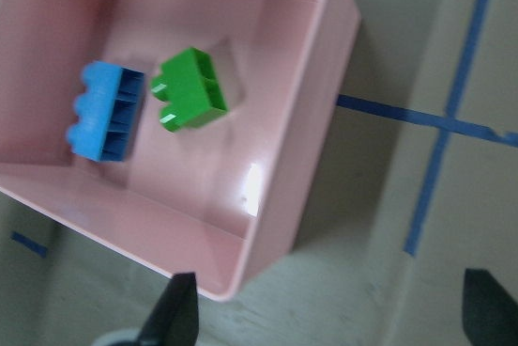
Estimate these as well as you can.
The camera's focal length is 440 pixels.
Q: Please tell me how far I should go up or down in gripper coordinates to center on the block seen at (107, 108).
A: up: 42 mm
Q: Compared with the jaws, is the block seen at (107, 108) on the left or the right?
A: left
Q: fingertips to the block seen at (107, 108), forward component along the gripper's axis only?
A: 267 mm
